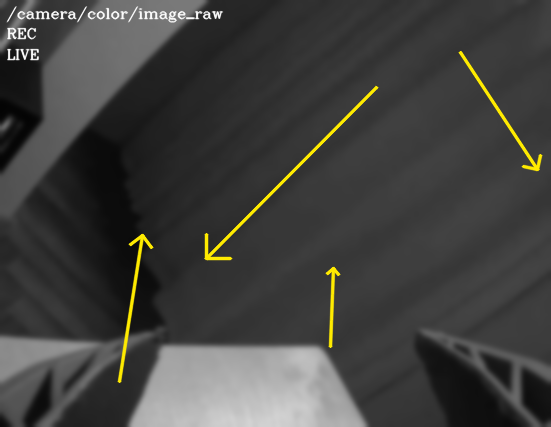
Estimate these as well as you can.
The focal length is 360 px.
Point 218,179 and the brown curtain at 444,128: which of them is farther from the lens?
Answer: point 218,179
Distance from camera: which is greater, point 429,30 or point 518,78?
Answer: point 429,30
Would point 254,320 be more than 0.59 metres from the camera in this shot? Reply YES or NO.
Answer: YES.
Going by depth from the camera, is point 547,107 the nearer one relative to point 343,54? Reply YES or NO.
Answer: YES.
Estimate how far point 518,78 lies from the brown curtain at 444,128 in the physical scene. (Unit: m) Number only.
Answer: 0.30
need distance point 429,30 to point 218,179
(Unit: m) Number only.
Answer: 1.04
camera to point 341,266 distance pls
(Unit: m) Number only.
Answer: 1.18
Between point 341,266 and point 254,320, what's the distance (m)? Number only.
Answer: 0.37
